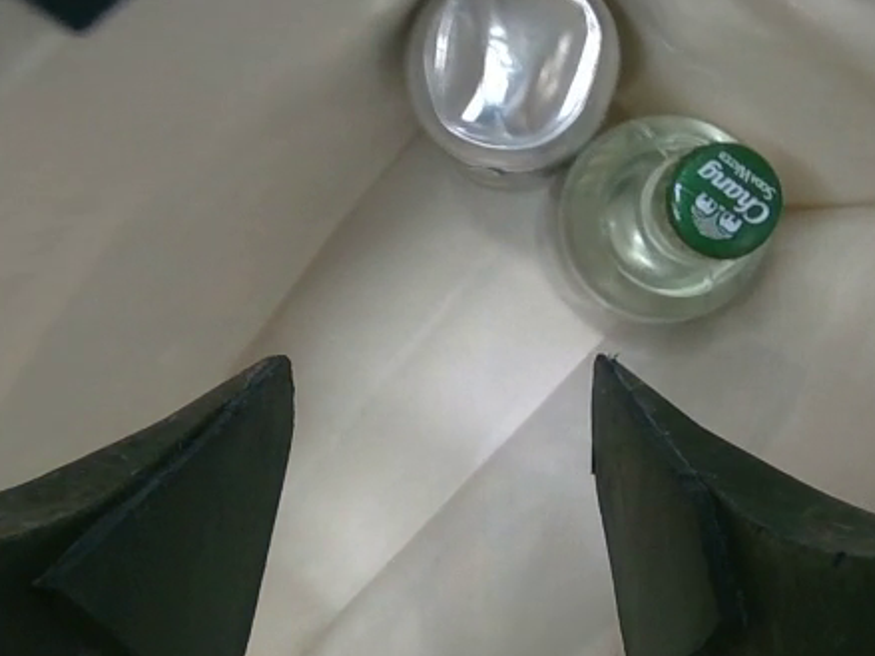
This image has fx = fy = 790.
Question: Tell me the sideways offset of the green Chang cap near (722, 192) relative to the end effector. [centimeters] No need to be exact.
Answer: right 6 centimeters

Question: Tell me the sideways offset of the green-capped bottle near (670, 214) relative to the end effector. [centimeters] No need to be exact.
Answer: right 5 centimeters

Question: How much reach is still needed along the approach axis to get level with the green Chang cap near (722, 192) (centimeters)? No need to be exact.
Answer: around 5 centimeters

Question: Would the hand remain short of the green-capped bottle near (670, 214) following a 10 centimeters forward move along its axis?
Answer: no

